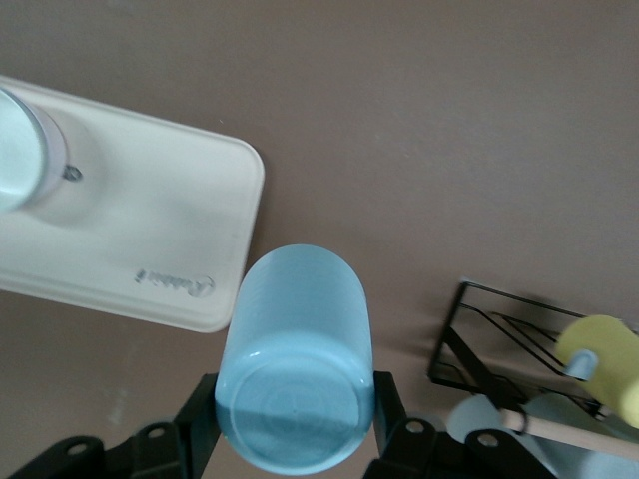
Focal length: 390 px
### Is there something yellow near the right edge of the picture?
Yes, there is a yellow object near the right edge.

### Can you tell how far the surface at (194,457) is from the camera? Give it in inches. Number only.
4.8

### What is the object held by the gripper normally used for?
Holding drinks

### From the camera's point of view, which is nearer: the light blue cup at (297,370) or the surface at (530,39)?
light blue cup at (297,370)

### Has the surface at (239,200) got more than 40 inches of space between it and the camera? Yes or no?
no

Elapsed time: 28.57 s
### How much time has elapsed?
The elapsed time is 28.57 s.

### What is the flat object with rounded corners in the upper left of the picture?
A white tray

### How far does the surface at (192,258) lie from the point of view of this shot? Give it in inches. Number only.
16.9

